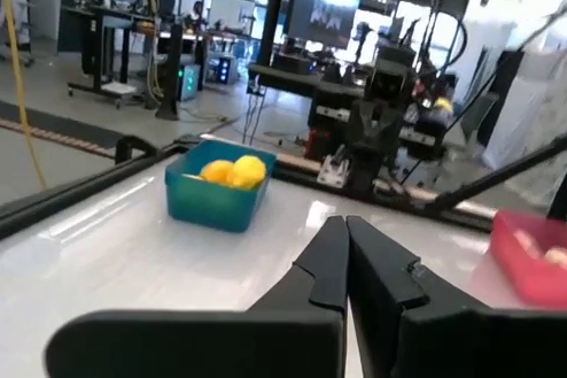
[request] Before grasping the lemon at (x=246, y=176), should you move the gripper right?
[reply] No.
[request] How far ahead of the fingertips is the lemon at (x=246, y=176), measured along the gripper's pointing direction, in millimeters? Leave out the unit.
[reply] 378
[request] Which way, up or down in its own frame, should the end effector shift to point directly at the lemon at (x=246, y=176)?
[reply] down
